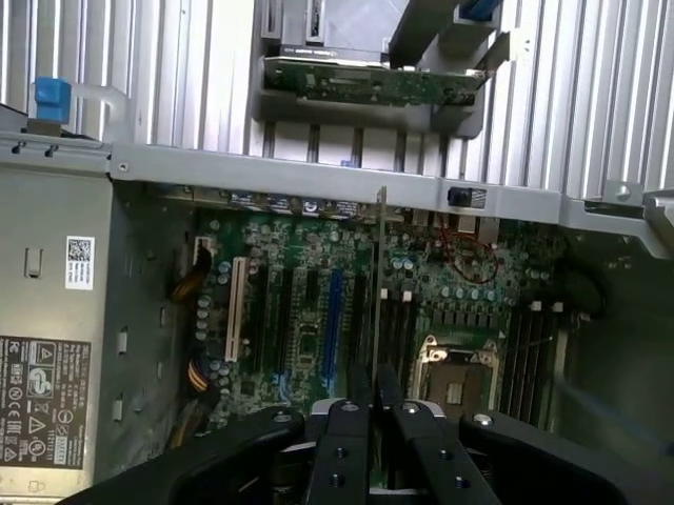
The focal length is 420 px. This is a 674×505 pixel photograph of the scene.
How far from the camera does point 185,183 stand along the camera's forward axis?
0.198 metres

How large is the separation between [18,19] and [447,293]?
42.7 centimetres

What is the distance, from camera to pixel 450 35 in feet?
1.148

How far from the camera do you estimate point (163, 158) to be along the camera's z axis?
0.196 m

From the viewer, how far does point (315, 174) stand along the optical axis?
0.202 metres

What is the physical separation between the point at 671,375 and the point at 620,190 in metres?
0.130

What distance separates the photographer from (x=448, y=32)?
1.135ft

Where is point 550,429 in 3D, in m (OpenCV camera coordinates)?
(0.199, 0.160, 0.381)

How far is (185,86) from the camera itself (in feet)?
1.173

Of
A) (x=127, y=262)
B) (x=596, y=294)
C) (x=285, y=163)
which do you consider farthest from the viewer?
(x=596, y=294)

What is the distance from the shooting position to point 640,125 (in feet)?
1.300

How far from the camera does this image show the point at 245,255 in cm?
35.2

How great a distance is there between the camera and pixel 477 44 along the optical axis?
1.179 ft

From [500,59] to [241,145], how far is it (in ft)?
0.709

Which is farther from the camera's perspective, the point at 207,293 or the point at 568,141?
the point at 568,141

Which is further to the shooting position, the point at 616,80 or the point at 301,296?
the point at 616,80

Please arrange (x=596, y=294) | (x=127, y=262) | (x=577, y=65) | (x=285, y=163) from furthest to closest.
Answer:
(x=577, y=65) > (x=596, y=294) > (x=127, y=262) > (x=285, y=163)

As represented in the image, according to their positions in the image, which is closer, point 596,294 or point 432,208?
point 432,208

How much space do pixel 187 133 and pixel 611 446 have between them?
0.425 metres

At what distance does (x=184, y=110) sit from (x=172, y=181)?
0.635 feet

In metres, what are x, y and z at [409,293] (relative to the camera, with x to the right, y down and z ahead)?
(0.061, 0.030, 0.346)

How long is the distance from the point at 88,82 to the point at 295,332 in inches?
10.91

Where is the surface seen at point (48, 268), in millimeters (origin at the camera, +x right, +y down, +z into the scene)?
(-138, 6, 197)
